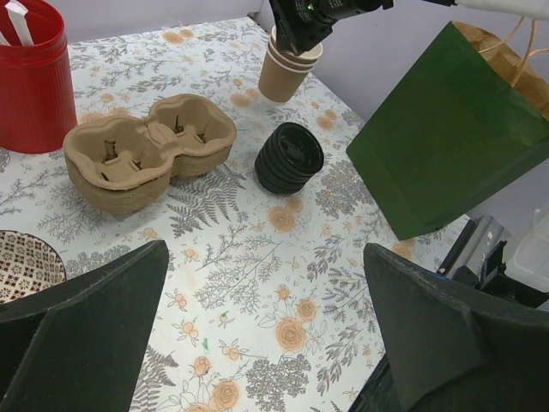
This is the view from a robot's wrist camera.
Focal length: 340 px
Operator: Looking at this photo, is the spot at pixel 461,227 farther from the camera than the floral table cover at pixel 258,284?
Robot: Yep
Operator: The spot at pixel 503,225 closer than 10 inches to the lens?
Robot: Nope
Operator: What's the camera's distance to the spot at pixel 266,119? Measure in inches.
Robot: It's about 25.1 inches away.
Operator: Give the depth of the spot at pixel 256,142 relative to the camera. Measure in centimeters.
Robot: Roughly 59.3 centimeters from the viewpoint.
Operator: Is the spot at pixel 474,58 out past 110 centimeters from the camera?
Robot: Nope
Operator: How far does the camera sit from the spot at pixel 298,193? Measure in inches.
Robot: It's roughly 22.1 inches from the lens.
